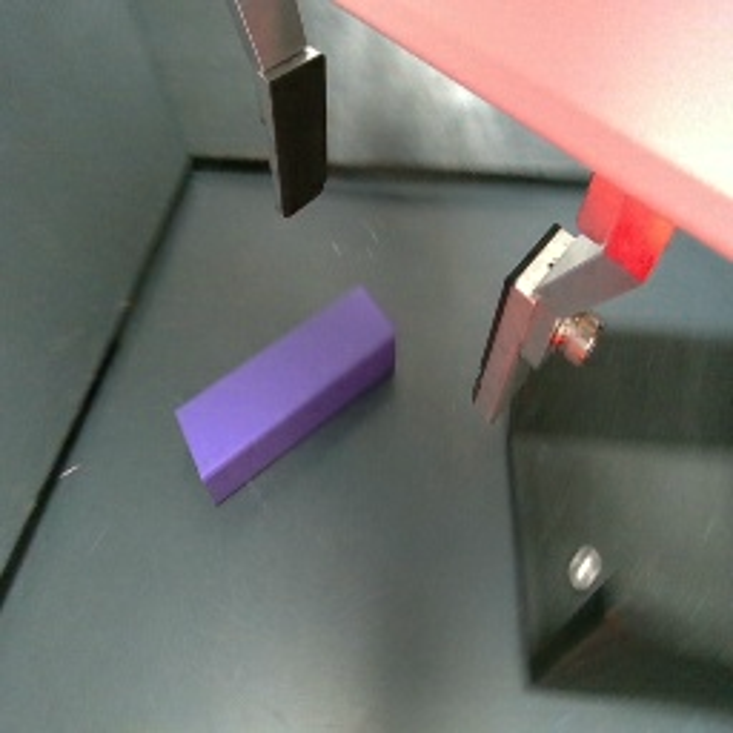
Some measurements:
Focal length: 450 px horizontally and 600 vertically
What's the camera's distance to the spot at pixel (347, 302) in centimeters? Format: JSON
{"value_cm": 22.5}
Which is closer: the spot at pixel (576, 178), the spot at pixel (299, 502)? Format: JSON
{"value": "spot at pixel (299, 502)"}
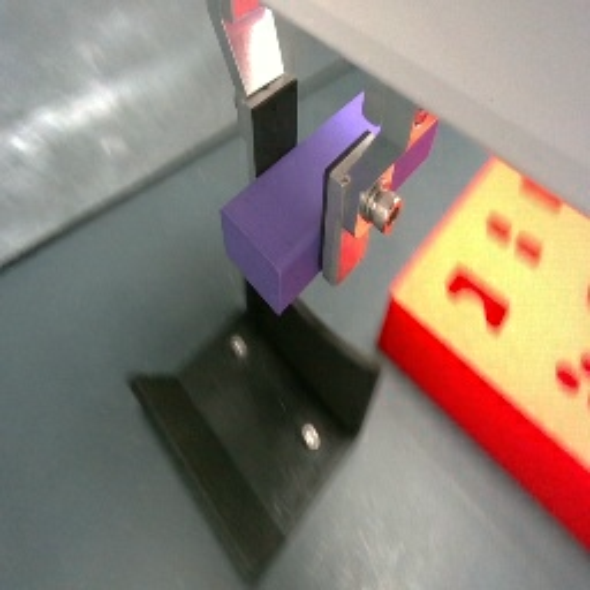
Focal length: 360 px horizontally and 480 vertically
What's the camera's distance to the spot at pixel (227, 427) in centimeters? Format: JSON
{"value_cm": 24.9}
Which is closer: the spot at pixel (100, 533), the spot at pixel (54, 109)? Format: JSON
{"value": "spot at pixel (100, 533)"}
